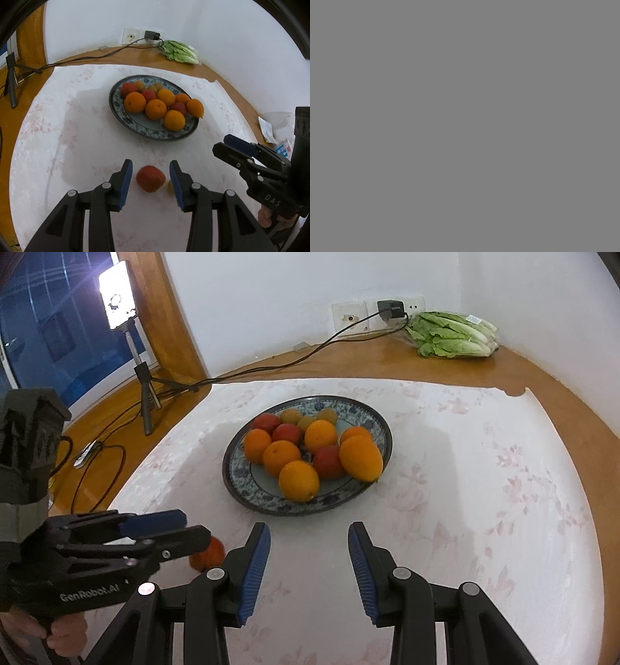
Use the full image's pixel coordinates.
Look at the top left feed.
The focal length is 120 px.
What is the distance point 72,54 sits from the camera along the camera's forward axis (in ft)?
0.991

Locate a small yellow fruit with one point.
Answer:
[170, 187]

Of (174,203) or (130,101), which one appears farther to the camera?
(130,101)

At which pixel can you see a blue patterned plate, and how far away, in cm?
(136, 124), 18.6 cm

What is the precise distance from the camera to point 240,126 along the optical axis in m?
0.285

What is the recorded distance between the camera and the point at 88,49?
0.334 m

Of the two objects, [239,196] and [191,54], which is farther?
[191,54]

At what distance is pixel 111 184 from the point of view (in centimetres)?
7.6

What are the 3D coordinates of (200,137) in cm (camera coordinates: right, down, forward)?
(9.8, 1.0, 21.7)

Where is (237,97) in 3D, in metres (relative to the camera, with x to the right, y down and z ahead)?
(0.441, -0.176, 0.458)

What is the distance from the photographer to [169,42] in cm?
42.1

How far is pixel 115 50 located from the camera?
0.382 meters

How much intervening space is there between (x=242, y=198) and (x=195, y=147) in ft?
0.528

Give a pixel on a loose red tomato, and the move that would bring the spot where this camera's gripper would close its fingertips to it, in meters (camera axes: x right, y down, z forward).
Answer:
(150,178), offset (0.001, 0.017, -0.006)

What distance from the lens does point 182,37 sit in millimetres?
569

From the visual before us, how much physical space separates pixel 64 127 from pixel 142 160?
0.135m

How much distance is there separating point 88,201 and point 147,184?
0.072m

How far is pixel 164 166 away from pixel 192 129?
81 millimetres

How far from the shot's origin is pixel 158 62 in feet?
1.269

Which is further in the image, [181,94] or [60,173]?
[181,94]
